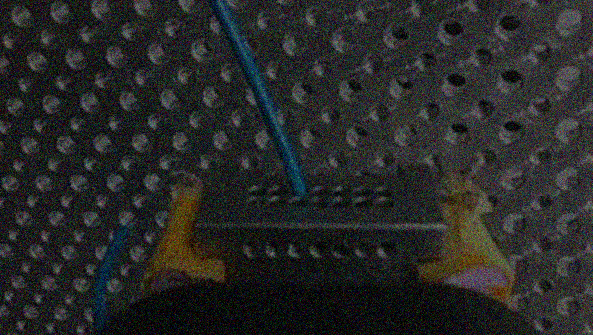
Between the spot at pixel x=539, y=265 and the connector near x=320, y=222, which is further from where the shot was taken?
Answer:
the spot at pixel x=539, y=265
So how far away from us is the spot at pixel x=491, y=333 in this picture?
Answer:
around 8.0 cm
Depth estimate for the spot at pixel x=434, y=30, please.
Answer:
around 24.6 cm
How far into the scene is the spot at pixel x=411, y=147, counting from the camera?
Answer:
around 27.0 cm
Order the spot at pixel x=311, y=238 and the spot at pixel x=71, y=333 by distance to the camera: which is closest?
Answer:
the spot at pixel x=311, y=238
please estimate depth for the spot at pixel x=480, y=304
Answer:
around 8.5 cm
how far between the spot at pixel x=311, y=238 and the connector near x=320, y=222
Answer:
around 0.3 cm
